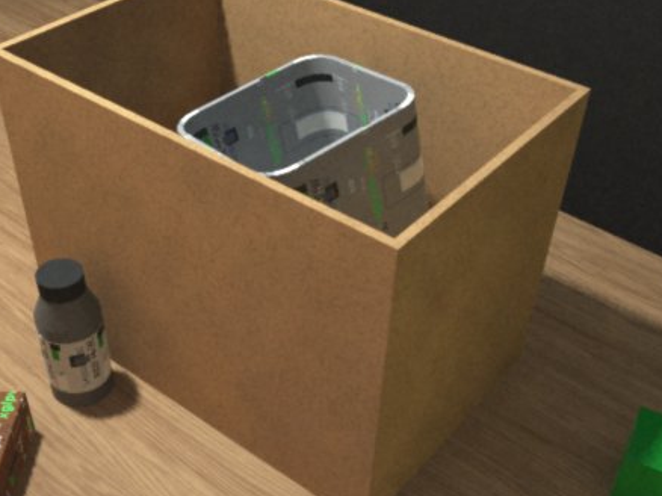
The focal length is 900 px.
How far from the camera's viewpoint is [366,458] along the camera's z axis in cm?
50.8

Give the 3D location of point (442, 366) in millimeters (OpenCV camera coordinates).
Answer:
(66, 71, 533)

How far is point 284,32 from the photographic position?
26.04 inches

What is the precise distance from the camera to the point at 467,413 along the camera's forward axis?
62.3 centimetres

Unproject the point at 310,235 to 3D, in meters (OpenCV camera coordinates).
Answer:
(-0.010, -0.006, 0.444)

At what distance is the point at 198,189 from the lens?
1.587 ft

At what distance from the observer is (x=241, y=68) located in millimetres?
708

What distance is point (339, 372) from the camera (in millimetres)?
484

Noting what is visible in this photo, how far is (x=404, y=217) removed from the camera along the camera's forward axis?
0.562 metres

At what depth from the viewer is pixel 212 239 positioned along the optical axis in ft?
1.635

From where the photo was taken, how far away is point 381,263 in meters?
0.422
